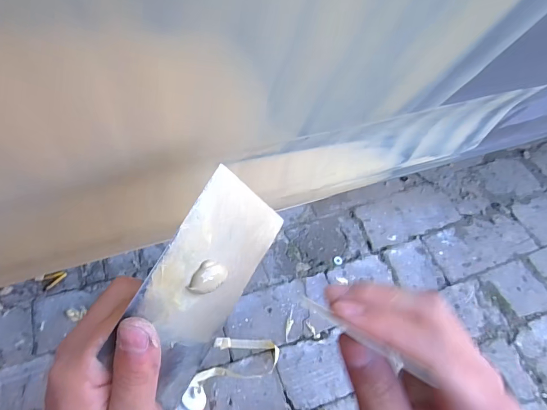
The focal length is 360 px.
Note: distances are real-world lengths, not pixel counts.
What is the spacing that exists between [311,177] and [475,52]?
0.567 feet

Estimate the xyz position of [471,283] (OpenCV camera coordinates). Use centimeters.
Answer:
(39.6, 16.0, 79.3)

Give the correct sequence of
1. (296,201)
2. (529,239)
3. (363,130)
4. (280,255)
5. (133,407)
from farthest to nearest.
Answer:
(529,239)
(280,255)
(296,201)
(363,130)
(133,407)

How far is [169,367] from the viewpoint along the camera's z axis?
0.707 ft

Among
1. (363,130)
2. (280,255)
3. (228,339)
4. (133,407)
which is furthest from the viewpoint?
(280,255)

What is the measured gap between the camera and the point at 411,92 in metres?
0.280

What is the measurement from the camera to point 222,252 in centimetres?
22.2

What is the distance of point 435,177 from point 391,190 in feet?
0.371

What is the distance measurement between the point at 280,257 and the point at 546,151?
0.688 metres

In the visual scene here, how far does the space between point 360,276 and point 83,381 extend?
0.652 meters

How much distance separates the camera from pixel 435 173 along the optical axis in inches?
35.18

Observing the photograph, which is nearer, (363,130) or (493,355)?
(363,130)

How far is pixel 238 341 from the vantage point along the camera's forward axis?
68.3cm

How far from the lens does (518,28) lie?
0.249 meters

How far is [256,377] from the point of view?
0.660m

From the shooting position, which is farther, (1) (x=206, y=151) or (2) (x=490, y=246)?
(2) (x=490, y=246)

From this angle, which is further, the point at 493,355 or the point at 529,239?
the point at 529,239

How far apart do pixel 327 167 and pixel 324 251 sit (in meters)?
0.436

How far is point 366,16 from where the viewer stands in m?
0.185

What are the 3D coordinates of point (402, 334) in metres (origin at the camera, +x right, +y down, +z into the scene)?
(0.058, 0.059, 0.175)

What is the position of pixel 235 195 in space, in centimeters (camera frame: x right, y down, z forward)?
(-2.5, -0.6, 21.7)

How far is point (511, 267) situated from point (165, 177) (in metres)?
0.803

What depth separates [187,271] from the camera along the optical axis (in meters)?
0.208
